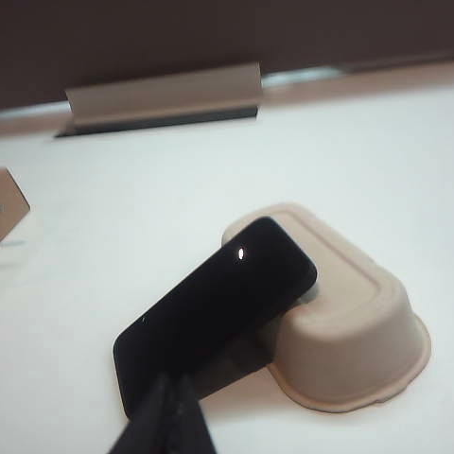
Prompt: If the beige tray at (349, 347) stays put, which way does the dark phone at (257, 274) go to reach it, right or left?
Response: Right.

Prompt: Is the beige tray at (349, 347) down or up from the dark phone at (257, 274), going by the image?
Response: Down.

